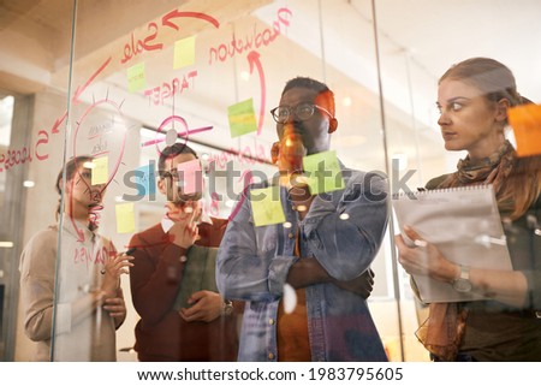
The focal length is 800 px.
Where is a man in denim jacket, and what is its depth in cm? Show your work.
Location: (305, 248)
Opposite edges: (303, 358), (313, 79)
Apparent size = √((313 - 303)² + (358 - 79)²) = 279 px
Actual size ≈ 70.4 cm
Depth = focal length · actual size / apparent size = 800 · 70.4 / 279 = 201.9 cm
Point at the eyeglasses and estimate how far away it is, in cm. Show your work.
Location: (296, 111)
Opposite edges: (271, 113), (326, 110)
Apparent size = √((326 - 271)² + (113 - 110)²) = 55 px
Actual size ≈ 14.4 cm
Depth = focal length · actual size / apparent size = 800 · 14.4 / 55 = 209.5 cm
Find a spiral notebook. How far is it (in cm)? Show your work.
Location: (456, 233)
Opposite edges: (433, 190), (486, 297)
Apparent size = √((486 - 433)² + (297 - 190)²) = 119 px
Actual size ≈ 27.9 cm
Depth = focal length · actual size / apparent size = 800 · 27.9 / 119 = 187.6 cm
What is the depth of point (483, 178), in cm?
185.4
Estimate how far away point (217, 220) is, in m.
2.163
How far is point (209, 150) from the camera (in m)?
2.193
